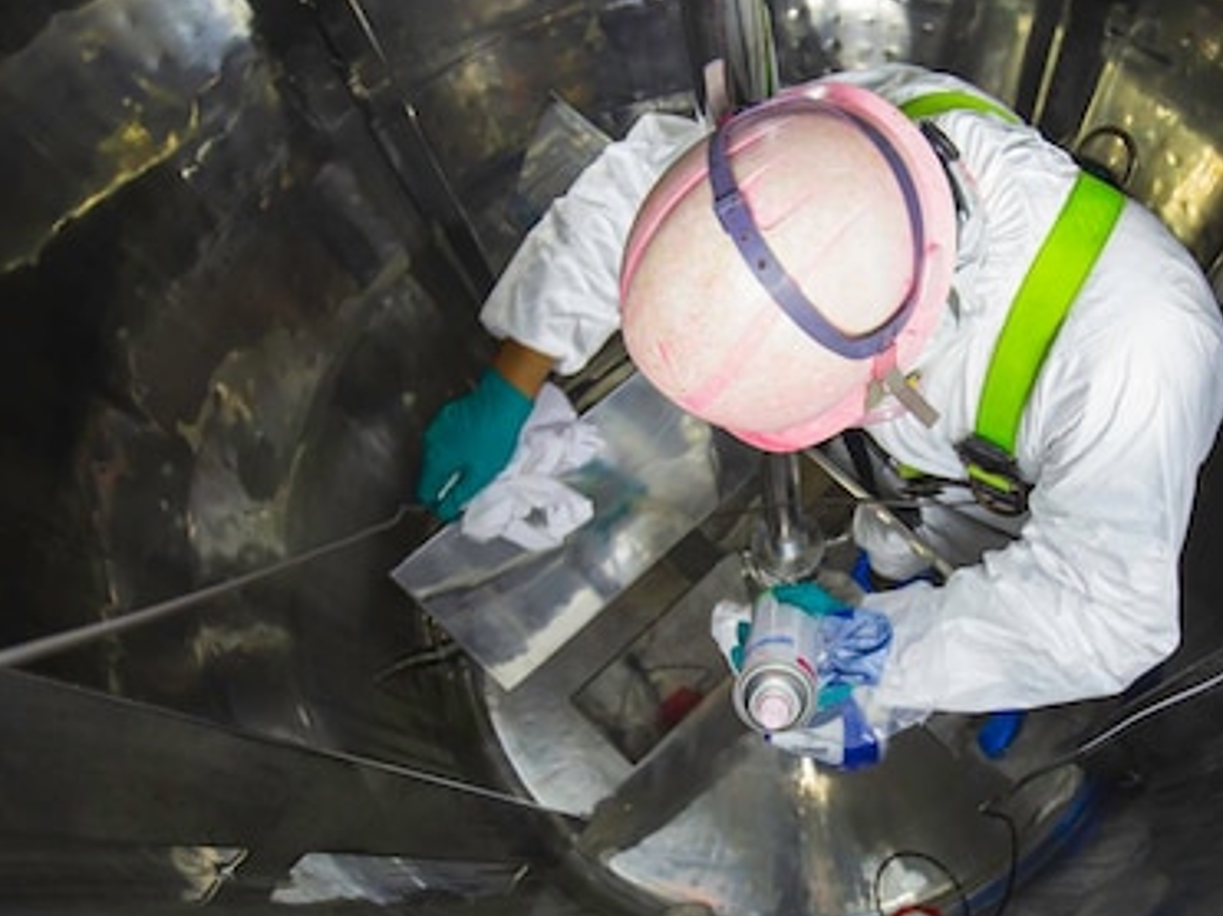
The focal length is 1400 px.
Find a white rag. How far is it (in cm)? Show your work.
Location: (535, 479)
Edges: (509, 542), (571, 403)
Size in pixels = √((571 - 509)² + (542 - 403)²) = 152 px
Physical size ≈ 16.5 cm
Depth = focal length · physical size / size in pixels = 1400 · 16.5 / 152 = 152.0 cm
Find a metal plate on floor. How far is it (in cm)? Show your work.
Location: (598, 555)
Edges: (453, 637), (716, 433)
Size in pixels = √((716 - 453)² + (637 - 433)²) = 333 px
Physical size ≈ 41.8 cm
Depth = focal length · physical size / size in pixels = 1400 · 41.8 / 333 = 175.7 cm
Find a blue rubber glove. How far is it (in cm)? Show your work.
Location: (469, 443)
Edges: (430, 505), (506, 380)
Size in pixels = √((506 - 430)² + (505 - 380)²) = 146 px
Physical size ≈ 15.9 cm
Depth = focal length · physical size / size in pixels = 1400 · 15.9 / 146 = 152.5 cm
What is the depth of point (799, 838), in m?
1.76
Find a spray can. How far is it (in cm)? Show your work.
Location: (779, 667)
Edges: (773, 733), (782, 601)
Size in pixels = √((782 - 773)² + (733 - 601)²) = 132 px
Physical size ≈ 12.1 cm
Depth = focal length · physical size / size in pixels = 1400 · 12.1 / 132 = 128.3 cm
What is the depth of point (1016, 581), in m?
1.23
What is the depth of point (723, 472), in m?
1.82
